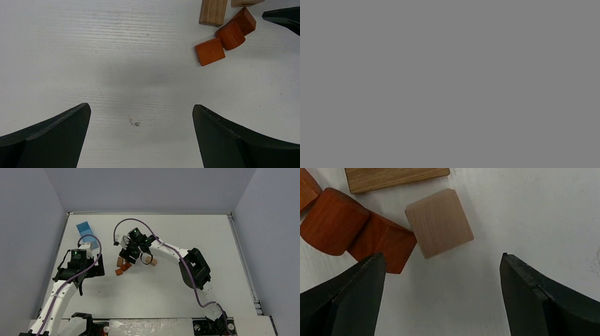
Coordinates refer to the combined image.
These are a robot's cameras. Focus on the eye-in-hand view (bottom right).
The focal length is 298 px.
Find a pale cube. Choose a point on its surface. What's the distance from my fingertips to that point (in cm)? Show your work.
Where the fingertips would meet: at (441, 259), depth ≈ 14.9 cm
Pale cube: at (439, 223), depth ≈ 16.2 cm
Forward = object depth - fingertip depth = 16.2 - 14.9 = 1.3 cm
Right of the fingertips ≈ -0.1 cm
Down from the fingertips ≈ -1.8 cm
Straight-line distance = √(forward² + right² + down²) = √(1.3² + (-0.1)² + (-1.8)²) = 2.2 cm
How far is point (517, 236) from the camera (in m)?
0.196
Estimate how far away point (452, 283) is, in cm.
19.7
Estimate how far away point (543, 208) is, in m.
0.195
